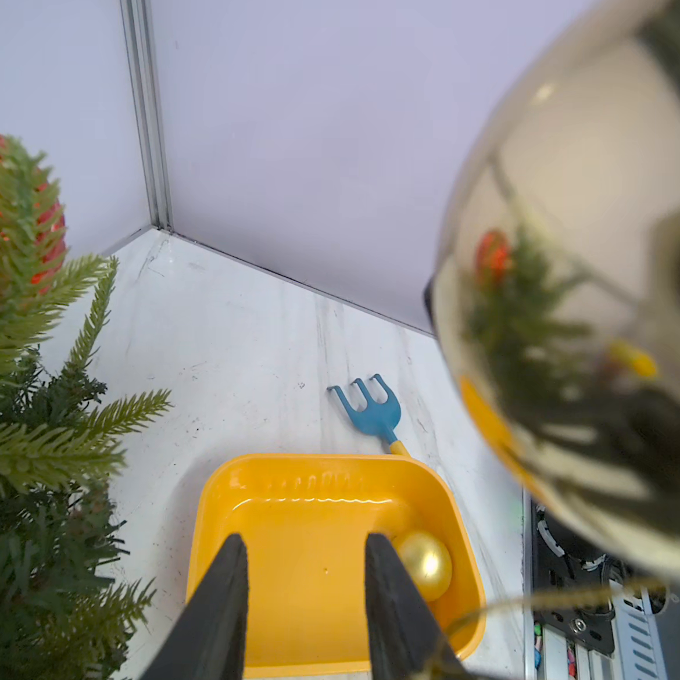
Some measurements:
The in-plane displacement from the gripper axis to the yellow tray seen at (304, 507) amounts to 1 centimetre left and 26 centimetres down.
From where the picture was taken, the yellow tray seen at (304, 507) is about 43 centimetres away.
